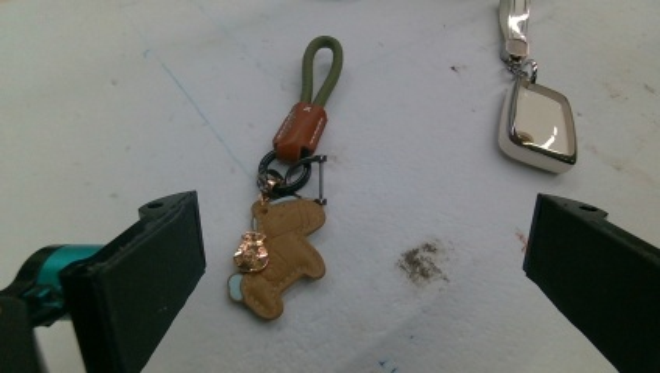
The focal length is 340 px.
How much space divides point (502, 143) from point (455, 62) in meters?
0.086

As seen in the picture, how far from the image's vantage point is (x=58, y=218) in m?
0.157

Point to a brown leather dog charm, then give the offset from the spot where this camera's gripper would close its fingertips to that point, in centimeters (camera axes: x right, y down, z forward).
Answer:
[284, 240], offset (-3.1, 1.7, 4.0)

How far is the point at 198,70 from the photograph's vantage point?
224 millimetres

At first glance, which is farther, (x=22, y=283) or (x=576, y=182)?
(x=576, y=182)

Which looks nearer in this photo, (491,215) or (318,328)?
(318,328)

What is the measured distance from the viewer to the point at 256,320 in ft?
0.454

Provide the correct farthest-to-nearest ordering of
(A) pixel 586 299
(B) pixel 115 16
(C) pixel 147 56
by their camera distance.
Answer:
(B) pixel 115 16
(C) pixel 147 56
(A) pixel 586 299

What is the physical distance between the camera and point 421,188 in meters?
0.182

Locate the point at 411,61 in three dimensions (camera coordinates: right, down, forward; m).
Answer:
(0.059, -0.092, 0.246)

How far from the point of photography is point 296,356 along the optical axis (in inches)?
5.19

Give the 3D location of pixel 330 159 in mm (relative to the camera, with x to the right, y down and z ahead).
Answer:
(0, -15, 189)

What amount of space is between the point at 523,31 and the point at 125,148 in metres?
0.291

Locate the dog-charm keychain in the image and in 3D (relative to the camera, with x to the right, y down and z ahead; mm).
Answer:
(287, 210), at (-21, 11, 162)

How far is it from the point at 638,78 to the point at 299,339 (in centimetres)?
30.9

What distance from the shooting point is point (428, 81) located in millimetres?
234

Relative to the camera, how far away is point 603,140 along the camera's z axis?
213 millimetres

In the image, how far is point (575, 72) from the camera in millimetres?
253

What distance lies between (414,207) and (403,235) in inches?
0.71
